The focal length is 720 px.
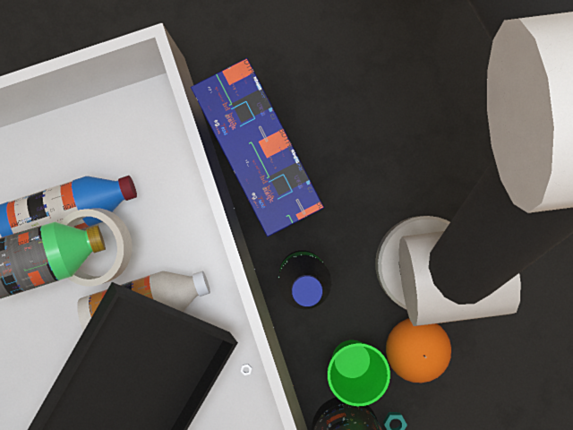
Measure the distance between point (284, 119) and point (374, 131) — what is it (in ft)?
0.394

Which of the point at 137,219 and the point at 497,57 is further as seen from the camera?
the point at 137,219

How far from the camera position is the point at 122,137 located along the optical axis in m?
0.940

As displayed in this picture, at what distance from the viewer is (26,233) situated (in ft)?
2.656

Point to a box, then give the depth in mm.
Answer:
(257, 147), 713 mm

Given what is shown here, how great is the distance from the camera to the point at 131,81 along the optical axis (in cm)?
92.3

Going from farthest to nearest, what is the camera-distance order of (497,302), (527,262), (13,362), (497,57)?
1. (13,362)
2. (497,302)
3. (527,262)
4. (497,57)

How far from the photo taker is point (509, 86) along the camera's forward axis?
35.6 centimetres

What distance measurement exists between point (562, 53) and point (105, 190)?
675 mm

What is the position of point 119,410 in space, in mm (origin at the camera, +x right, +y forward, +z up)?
(-193, 828, -226)

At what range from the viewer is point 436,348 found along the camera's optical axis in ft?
2.854

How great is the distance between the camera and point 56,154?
940 millimetres

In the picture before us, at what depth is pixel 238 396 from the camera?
939 mm

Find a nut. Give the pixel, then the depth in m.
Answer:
(395,416), 0.929 m

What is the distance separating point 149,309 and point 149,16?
15.46 inches

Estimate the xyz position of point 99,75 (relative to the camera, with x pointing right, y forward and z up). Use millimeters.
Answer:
(-222, 851, 165)

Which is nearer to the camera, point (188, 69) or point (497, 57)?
point (497, 57)

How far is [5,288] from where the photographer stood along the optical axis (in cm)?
79.8

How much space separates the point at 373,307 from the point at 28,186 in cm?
48.1
